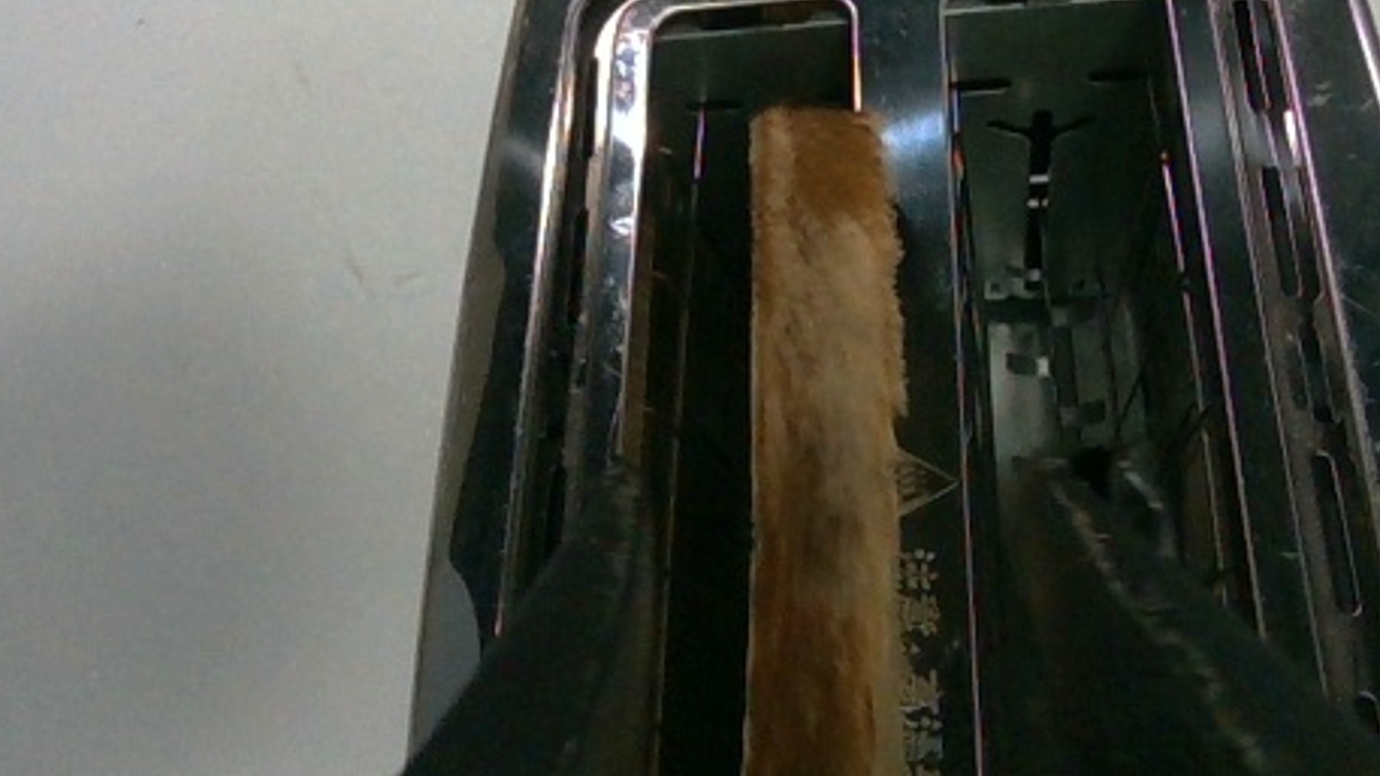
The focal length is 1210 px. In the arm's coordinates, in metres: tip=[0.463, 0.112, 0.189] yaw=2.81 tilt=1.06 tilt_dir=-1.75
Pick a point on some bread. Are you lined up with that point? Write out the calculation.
Bread: pixel (816, 475)
Spot straight below the gripper: (864, 630)
Error right in the picture ≈ -0.004 m
Error up in the picture ≈ 0.018 m
Picture right, in the arm's axes = (cos(yaw), sin(yaw)) = (cos(2.81), sin(2.81)) = (-0.946, 0.326)
Picture up, in the arm's axes = (-sin(yaw), cos(yaw)) = (-0.326, -0.946)
Move = error right * picture right + error up * picture up = -0.004 * (-0.946, 0.326) + 0.018 * (-0.326, -0.946) = (-0.002, -0.018) m
Goal = tip + move = (0.463, 0.112) + (-0.002, -0.018) = (0.461, 0.094) m
Distance to move = sqrt((-0.002)^2 + (-0.018)^2) = 0.018 m
Lined up (within 0.02 m)? 0.018 < 0.02, so yes
